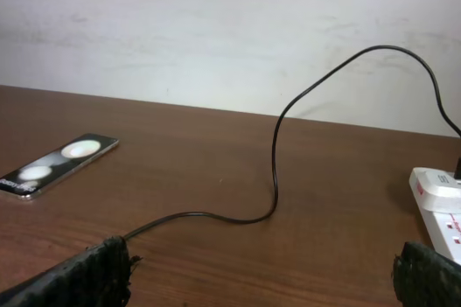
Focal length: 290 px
> If a line-scan sensor read this frame column by column starting from the right edge, which would it capture first, the phone seen at [32, 178] or the white adapter seen at [450, 198]?
The white adapter
> To centre the phone seen at [32, 178], which direction would be counterproductive to pan, right or left?
Right
